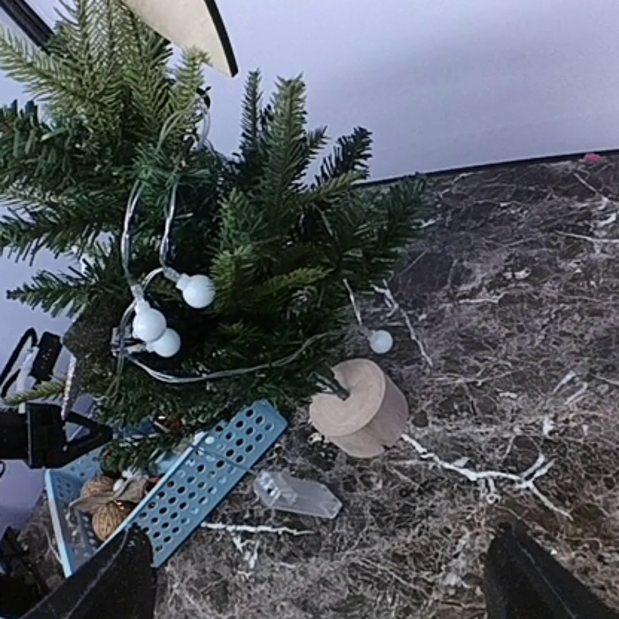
**Question:** Would a robot be mistaken if it reported that the tree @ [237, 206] appears left of the ball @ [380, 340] in the camera image?
**Answer:** no

**Question:** Viewed upside down, would the ball look lower in the photo than the tree?
**Answer:** no

**Question:** If a card slides sideways across the lens and the ball is still visible after the tree is hidden, which side did the card come from, left or right?
**Answer:** left

**Question:** If your eyes travel up the frame, which of the tree or the ball is the final one they meet?
**Answer:** the tree

